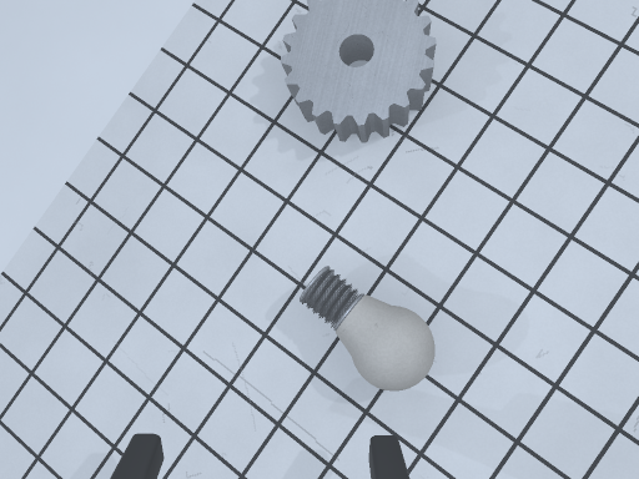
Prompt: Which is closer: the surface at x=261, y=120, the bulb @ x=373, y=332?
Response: The bulb @ x=373, y=332.

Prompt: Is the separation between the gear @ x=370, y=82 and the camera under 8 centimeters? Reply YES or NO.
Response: NO.

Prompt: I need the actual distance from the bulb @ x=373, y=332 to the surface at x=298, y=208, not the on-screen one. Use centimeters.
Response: 6.1 centimeters.

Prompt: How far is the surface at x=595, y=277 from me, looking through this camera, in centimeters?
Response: 17.1 centimeters.

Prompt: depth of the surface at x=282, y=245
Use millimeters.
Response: 190 millimeters.

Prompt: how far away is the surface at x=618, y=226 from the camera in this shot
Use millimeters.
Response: 172 millimeters.

